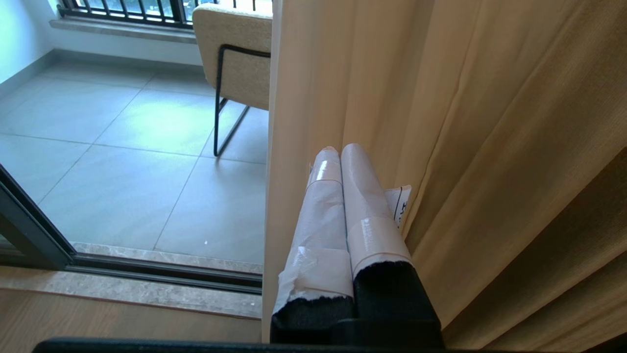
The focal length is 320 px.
Query: Pixel (298,98) or pixel (95,191): which one is farther away from the camera?
Result: Pixel (95,191), by depth.
Query: What depth does the camera see pixel (105,50) at?
Result: Its depth is about 2171 millimeters.
Query: Tell me by how much pixel (42,326) is farther from the camera than pixel (290,109).
Result: Just about 672 millimeters.
Query: Can you tell how far pixel (60,127) is from the camera?
Result: Pixel (60,127) sits about 1742 millimeters away.
Query: Guess how far pixel (120,279) is from the lens.
Result: 1177 millimeters from the camera.
